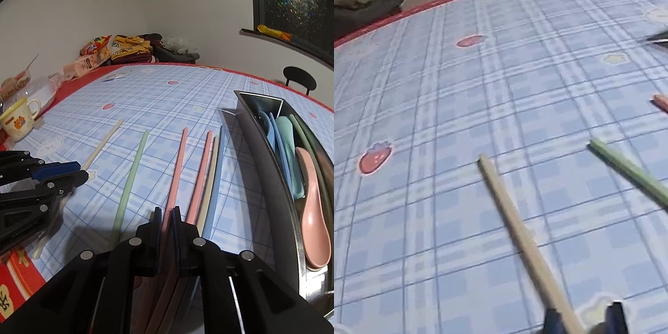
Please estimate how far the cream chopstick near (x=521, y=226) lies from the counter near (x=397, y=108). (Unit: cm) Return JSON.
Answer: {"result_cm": 16.5}
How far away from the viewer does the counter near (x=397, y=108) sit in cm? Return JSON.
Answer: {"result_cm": 28.3}
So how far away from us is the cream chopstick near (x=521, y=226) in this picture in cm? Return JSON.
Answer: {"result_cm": 16.4}
